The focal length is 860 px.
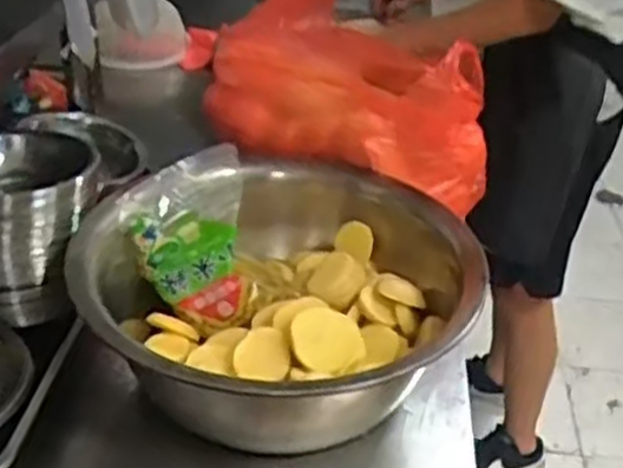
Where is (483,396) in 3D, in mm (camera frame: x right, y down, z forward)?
(395, 373, 1961)

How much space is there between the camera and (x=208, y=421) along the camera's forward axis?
0.82m

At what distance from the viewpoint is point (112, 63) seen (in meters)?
1.78

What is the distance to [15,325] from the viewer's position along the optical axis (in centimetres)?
93.3

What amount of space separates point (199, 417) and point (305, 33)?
0.53 metres

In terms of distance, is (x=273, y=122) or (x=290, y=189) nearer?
(x=290, y=189)

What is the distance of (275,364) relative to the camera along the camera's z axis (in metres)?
0.89

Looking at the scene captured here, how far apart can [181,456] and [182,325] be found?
16.8 cm

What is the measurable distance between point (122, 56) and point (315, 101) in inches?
32.70

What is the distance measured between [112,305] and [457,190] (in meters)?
0.45

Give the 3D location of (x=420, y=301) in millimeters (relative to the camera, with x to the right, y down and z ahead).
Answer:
(117, 73, 920)

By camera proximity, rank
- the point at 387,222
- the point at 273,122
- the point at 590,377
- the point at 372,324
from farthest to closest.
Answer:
the point at 590,377 → the point at 273,122 → the point at 387,222 → the point at 372,324

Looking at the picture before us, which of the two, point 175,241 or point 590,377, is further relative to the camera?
point 590,377

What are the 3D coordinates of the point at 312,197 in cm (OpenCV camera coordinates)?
(0.1, -4.3, 102.1)

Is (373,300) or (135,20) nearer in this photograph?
(373,300)

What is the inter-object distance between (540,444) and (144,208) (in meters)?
1.23

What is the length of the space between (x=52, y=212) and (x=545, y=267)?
3.162ft

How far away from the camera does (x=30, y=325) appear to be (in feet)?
3.05

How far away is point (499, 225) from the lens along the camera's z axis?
4.975 ft

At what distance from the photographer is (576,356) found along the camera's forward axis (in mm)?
2127

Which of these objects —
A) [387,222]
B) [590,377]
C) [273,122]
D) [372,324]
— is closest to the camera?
[372,324]

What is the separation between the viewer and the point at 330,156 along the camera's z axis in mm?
1047

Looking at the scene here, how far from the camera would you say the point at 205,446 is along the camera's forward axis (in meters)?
0.83
